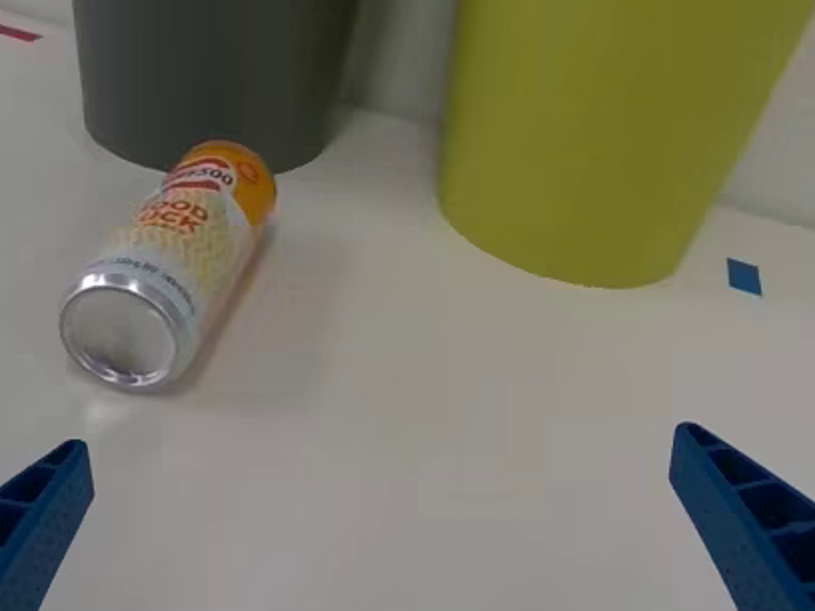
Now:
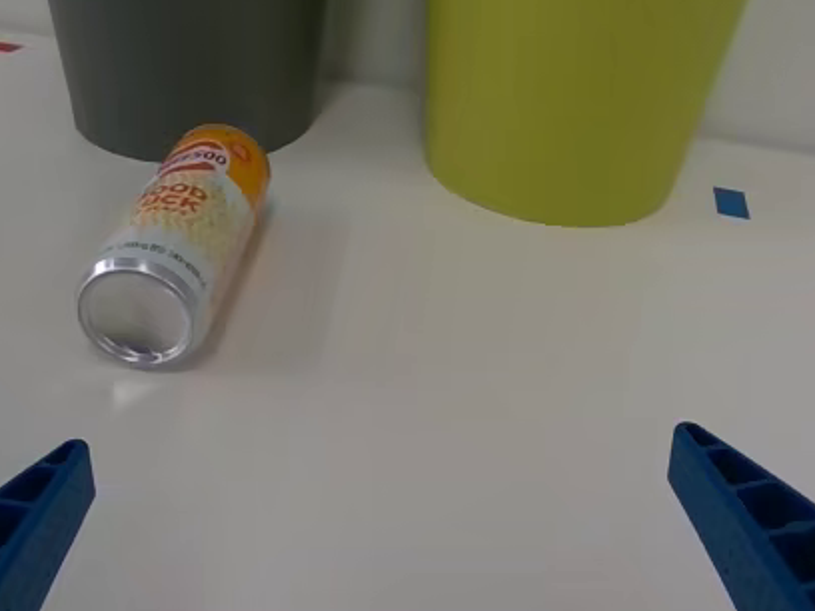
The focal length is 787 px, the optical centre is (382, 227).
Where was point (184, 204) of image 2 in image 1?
[184, 223]
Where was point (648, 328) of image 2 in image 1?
[649, 402]
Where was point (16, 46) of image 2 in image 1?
[36, 36]
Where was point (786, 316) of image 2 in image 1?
[792, 403]
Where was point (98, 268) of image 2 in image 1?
[86, 282]
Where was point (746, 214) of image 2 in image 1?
[758, 290]
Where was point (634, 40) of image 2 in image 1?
[664, 103]
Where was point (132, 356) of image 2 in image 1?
[111, 376]
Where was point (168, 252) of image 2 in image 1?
[161, 273]
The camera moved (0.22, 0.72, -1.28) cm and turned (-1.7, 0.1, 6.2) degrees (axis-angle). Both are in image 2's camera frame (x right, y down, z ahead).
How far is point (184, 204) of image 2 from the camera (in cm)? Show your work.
Same point in image 1: (184, 223)
Lens distortion: small
Corrected for the turn = (184, 223) rotated by (1.7, -0.1, -6.2) degrees = (182, 221)
Disparity in y = 221 - 204 = 17 px
Pixels from centre = 221 - 227 = -6 px
Depth = (focal length * move down - pixels from centre * move ahead) / disparity = (787 * 0.72 - (-6) * (-1.28)) / 17 = (566.64 - 7.68) / 17 = 558.96 / 17 = 32.9 cm
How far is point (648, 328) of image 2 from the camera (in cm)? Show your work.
Same point in image 1: (649, 402)
Lens distortion: small
Corrected for the turn = (649, 402) rotated by (1.7, -0.1, -6.2) degrees = (662, 348)
Disparity in y = 348 - 328 = 20 px
Pixels from centre = 348 - 227 = 121 px
Depth = (focal length * move down - pixels from centre * move ahead) / disparity = (787 * 0.72 - 121 * (-1.28)) / 20 = (566.64 - (-154.88)) / 20 = 721.52 / 20 = 36.1 cm
